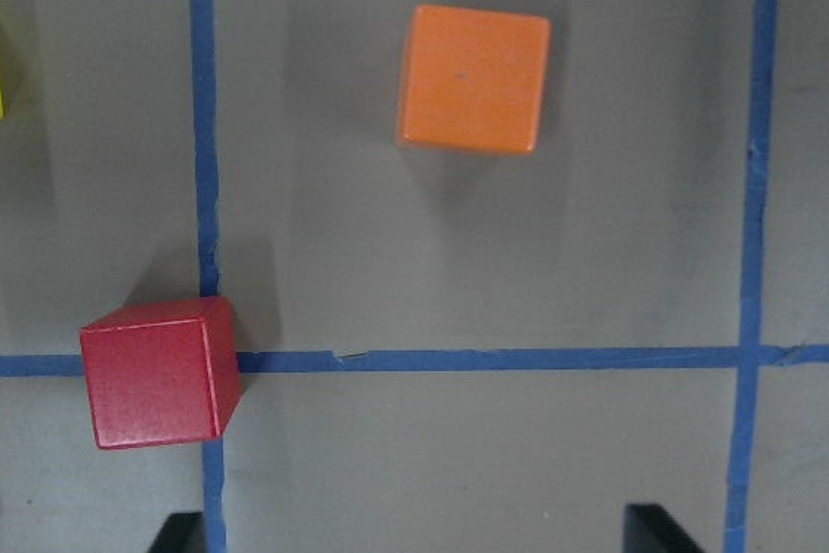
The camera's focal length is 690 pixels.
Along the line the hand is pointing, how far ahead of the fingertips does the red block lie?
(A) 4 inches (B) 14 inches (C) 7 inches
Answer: (A) 4 inches
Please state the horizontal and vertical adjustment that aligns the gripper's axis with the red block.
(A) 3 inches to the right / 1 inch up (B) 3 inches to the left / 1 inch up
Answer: (B) 3 inches to the left / 1 inch up
